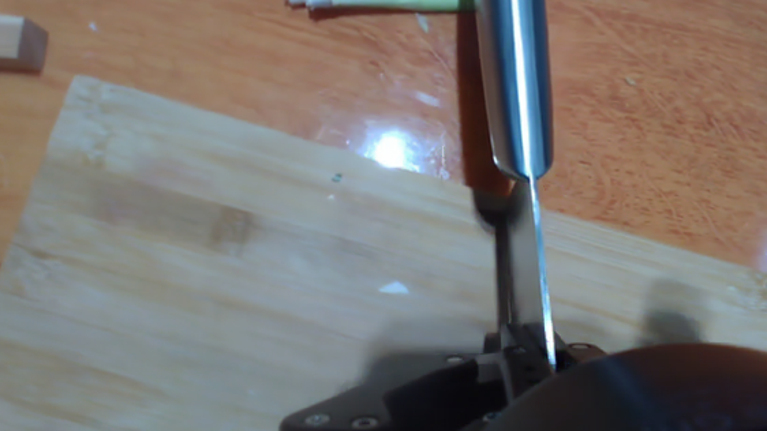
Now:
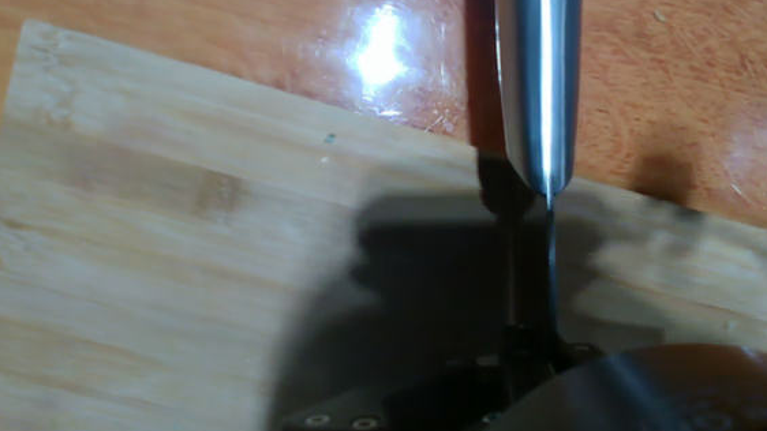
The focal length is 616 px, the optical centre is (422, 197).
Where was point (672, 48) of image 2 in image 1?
[643, 108]
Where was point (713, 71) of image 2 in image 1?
[682, 128]
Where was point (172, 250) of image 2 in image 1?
[185, 280]
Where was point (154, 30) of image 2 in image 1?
[186, 90]
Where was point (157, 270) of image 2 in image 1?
[169, 300]
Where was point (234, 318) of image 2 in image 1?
[238, 349]
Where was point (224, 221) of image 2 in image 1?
[236, 253]
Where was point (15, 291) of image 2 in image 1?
[32, 318]
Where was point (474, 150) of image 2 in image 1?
[469, 190]
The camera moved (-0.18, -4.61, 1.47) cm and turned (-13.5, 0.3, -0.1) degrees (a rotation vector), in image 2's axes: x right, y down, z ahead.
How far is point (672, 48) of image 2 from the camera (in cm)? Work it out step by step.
Same point in image 1: (643, 108)
Lens distortion: small
Without the rotation = (643, 108) rotated by (13.5, -0.3, 0.1) degrees = (654, -48)
Shift in y = -48 - 48 = -96 px
Pixels from centre = -48 - 197 = -245 px
Depth = (focal length * move down - pixels from centre * move ahead) / shift = (616 * (-4.61) - (-245) * 1.47) / (-96) = (-2839.76 - (-360.15)) / (-96) = -2479.61 / (-96) = 25.8 cm
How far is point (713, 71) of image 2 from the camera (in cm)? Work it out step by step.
Same point in image 1: (682, 128)
Lens distortion: small
Without the rotation = (682, 128) rotated by (13.5, -0.3, 0.1) degrees = (693, -25)
Shift in y = -25 - 71 = -96 px
Pixels from centre = -25 - 197 = -222 px
Depth = (focal length * move down - pixels from centre * move ahead) / shift = (616 * (-4.61) - (-222) * 1.47) / (-96) = (-2839.76 - (-326.34)) / (-96) = -2513.42 / (-96) = 26.2 cm
